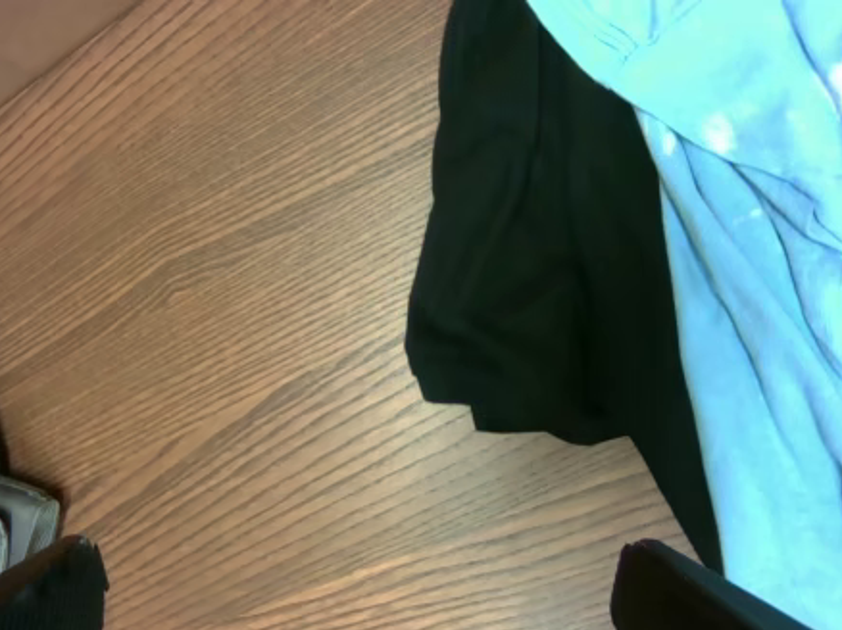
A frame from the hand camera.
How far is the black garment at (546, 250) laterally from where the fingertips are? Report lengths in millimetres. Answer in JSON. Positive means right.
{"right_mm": 94}
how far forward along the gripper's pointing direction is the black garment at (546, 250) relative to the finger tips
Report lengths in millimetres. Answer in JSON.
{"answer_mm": 236}
